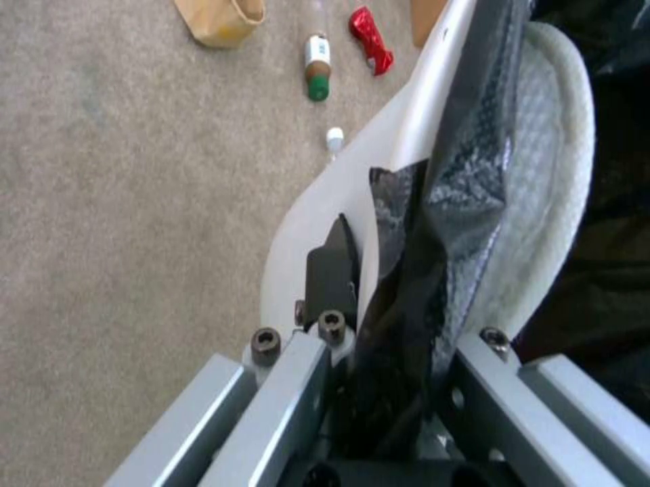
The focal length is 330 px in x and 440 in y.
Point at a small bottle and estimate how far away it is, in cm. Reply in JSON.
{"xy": [317, 46], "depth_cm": 64.7}
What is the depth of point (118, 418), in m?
0.354
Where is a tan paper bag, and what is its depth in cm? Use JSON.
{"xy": [217, 22], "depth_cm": 50.8}
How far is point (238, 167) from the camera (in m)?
0.527
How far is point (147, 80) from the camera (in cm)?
46.4
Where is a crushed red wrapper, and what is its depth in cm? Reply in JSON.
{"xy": [362, 22], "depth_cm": 79.5}
